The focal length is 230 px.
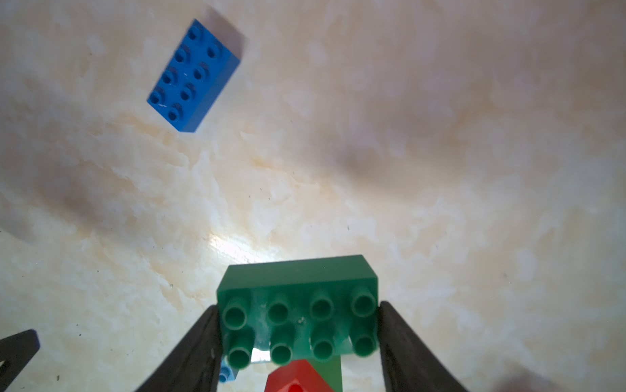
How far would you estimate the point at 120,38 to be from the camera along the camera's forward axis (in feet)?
0.536

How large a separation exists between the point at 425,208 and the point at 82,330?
33.9 centimetres

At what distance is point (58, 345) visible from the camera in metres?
0.225

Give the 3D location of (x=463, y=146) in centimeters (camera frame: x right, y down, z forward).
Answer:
(10.6, -3.3, 16.6)

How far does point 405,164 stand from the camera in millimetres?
171

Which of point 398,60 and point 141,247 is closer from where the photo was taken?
point 398,60

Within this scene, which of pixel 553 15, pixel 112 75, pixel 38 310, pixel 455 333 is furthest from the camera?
pixel 38 310

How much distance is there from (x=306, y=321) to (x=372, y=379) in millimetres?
172

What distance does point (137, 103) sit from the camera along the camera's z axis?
173mm

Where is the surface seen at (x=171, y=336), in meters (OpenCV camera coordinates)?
(-0.135, 0.125, 0.214)

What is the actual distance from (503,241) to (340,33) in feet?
0.606

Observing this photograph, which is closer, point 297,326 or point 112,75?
point 297,326

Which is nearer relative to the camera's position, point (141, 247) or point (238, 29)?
point (238, 29)

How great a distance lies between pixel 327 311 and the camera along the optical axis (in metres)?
0.084

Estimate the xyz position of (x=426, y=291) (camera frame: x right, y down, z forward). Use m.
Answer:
(0.091, 0.071, 0.190)

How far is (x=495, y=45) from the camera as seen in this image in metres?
0.153

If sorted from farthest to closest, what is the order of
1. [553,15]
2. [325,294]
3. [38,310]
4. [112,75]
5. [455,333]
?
[38,310] > [455,333] > [112,75] > [553,15] > [325,294]

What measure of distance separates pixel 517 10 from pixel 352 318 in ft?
0.657

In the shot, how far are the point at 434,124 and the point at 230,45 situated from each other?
0.512 ft

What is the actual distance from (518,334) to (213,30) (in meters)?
0.321

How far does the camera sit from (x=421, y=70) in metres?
0.158

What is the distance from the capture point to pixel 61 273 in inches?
8.18

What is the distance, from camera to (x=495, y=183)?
0.558 feet
